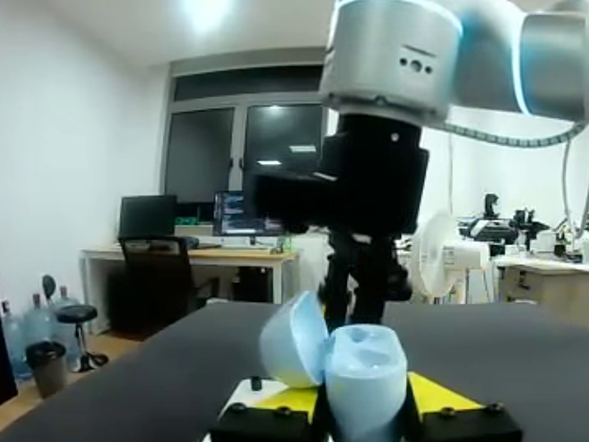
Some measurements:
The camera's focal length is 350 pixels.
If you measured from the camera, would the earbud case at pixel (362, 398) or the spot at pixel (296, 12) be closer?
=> earbud case at pixel (362, 398)
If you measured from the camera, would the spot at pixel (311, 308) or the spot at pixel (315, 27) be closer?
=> spot at pixel (311, 308)
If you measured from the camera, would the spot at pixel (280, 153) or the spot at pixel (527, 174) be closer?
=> spot at pixel (527, 174)
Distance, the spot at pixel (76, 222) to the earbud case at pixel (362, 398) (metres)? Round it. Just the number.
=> 2.7
